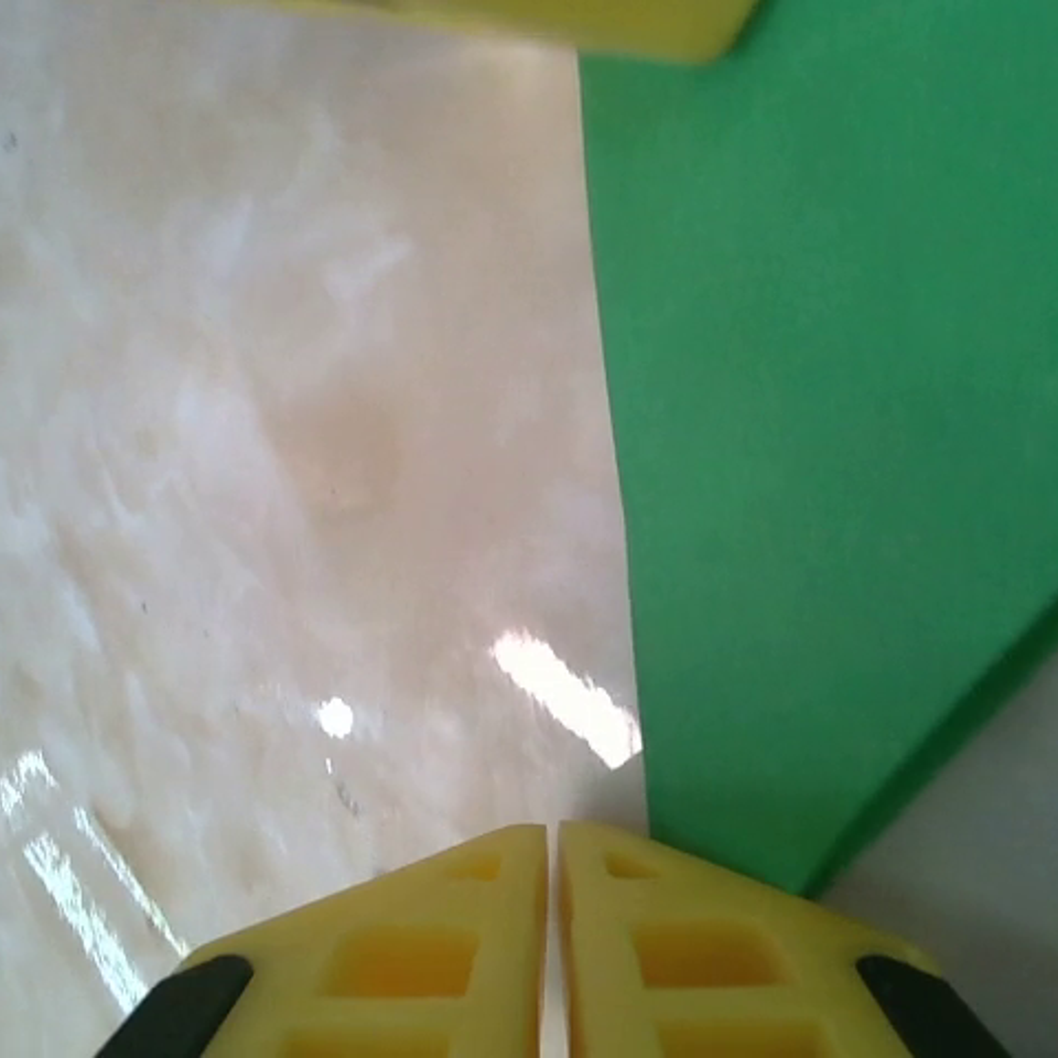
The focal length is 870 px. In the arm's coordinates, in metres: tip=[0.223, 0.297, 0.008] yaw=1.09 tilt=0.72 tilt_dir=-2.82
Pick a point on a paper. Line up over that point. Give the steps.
Paper: at (907, 397)
Going straight down, the gripper lands at: (568, 861)
Offset right in the picture ≈ 0.035 m
Offset up in the picture ≈ 0.047 m
Picture right, in the arm's axes = (cos(yaw), sin(yaw)) = (cos(1.09), sin(1.09)) = (0.462, 0.887)
Picture up, in the arm's axes = (-sin(yaw), cos(yaw)) = (-0.887, 0.462)
Move = offset right × picture right + offset up × picture up = 0.035 × (0.462, 0.887) + 0.047 × (-0.887, 0.462) = (-0.026, 0.053) m
Goal = tip + move = (0.223, 0.297) + (-0.026, 0.053) = (0.197, 0.350) m
Length of the move = √((-0.026)² + 0.053²) = 0.059 m
Lined up before moving (within 0.02 m)? 0.059 ≥ 0.02, so no
